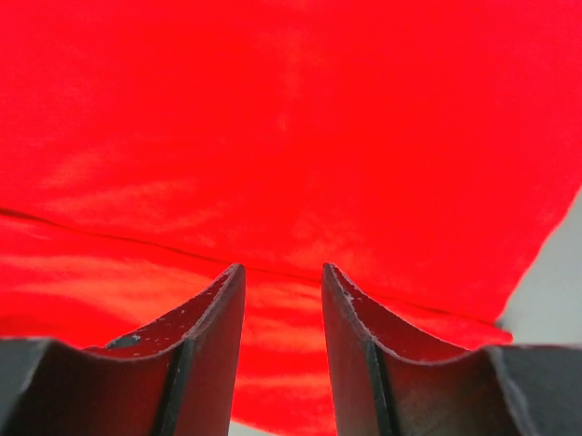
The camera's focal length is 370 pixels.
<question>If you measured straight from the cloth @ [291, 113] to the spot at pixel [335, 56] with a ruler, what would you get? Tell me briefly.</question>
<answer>Close to 1.7 inches.</answer>
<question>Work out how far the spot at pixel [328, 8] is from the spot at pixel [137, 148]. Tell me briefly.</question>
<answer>~5.8 inches</answer>
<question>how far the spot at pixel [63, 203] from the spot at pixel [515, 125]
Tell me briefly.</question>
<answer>~11.8 inches</answer>
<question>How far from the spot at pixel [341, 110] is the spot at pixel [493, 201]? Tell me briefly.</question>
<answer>roughly 4.5 inches</answer>
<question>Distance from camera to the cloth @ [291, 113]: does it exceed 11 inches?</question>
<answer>No</answer>
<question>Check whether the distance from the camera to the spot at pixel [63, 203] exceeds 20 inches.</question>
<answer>No</answer>
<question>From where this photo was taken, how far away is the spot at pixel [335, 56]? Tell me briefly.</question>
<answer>Maybe 8.6 inches.</answer>
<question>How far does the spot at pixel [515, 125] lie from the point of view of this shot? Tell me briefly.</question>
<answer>Maybe 8.8 inches.</answer>
